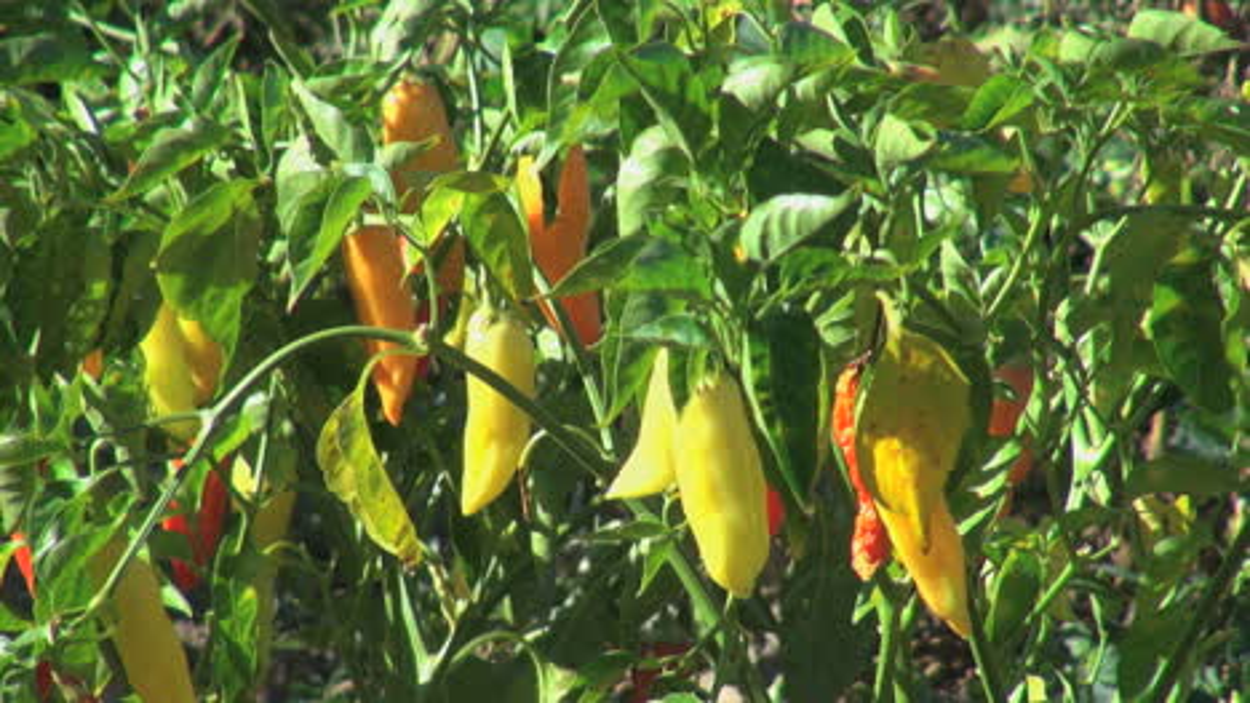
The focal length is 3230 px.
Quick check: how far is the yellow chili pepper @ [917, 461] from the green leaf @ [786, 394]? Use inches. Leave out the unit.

1.8

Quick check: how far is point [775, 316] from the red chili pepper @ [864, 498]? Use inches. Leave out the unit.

4.2

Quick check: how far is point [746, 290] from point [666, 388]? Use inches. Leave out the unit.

1.7

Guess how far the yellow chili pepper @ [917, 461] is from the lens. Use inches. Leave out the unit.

38.2

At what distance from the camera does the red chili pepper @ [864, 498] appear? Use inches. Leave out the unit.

41.4

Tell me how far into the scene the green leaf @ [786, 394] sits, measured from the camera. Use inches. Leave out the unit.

38.0

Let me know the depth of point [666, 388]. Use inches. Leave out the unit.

38.9

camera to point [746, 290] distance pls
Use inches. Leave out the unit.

38.0

